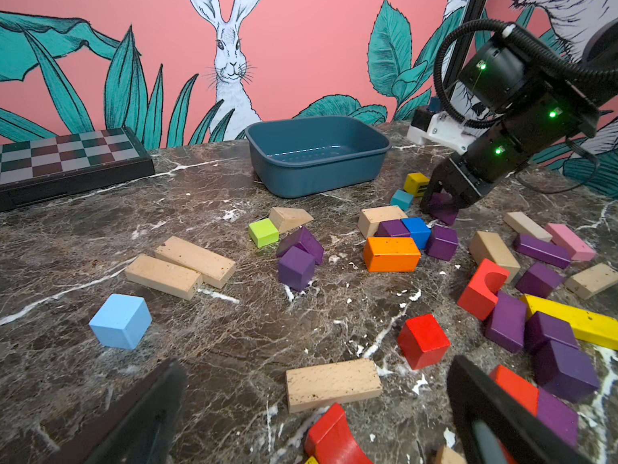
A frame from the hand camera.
Query: In the image from the wrist camera, what shift lines the gripper up on the plain wooden bar? Answer in a sentence.
Result: The lateral and vertical move bringing the gripper in line with the plain wooden bar is 0.015 m to the right and 0.118 m down.
Query: How far in the gripper's pointing direction does the plain wooden bar lie beyond the fingertips? Answer in a sentence.
Result: Projected onto the approach axis, the distance from the fingertips to the plain wooden bar comes to 0.072 m.
